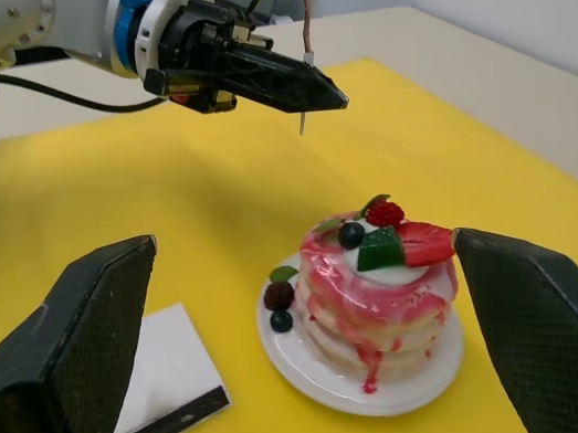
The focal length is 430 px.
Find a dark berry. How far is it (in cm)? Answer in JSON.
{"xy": [281, 293], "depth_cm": 26.5}
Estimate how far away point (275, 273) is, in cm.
28.8
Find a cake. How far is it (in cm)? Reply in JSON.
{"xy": [374, 287], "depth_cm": 20.9}
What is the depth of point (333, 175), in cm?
39.9
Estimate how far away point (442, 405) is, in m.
0.24
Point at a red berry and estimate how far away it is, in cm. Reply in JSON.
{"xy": [384, 213], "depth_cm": 22.8}
